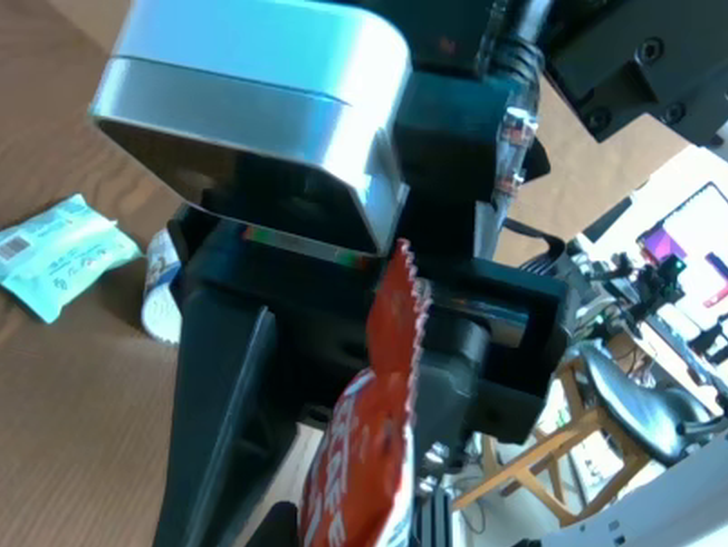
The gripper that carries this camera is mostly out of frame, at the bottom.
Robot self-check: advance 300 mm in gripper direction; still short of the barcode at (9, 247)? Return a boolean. True
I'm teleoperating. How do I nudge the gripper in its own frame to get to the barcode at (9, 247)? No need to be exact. It's 25 cm left, 7 cm down and 36 cm forward in the gripper's frame.
